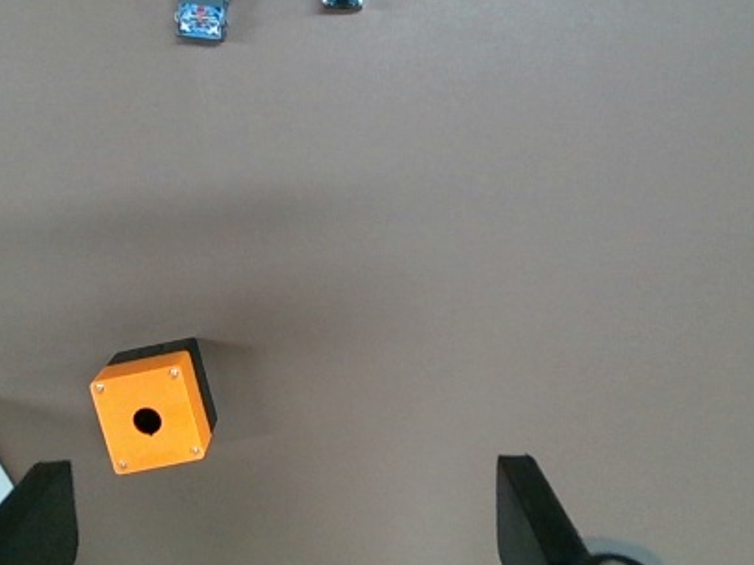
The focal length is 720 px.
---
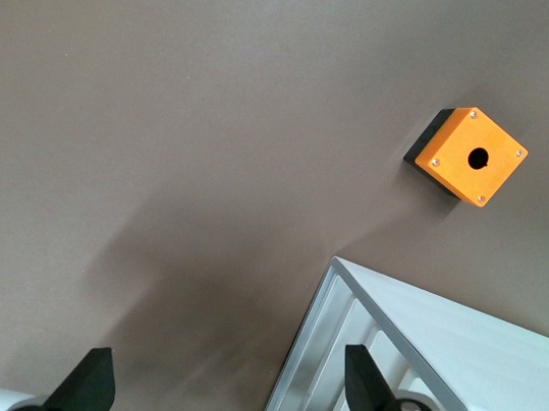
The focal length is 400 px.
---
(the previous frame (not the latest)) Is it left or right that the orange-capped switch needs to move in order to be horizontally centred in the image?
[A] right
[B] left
[A] right
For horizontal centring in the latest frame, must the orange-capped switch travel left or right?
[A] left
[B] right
[A] left
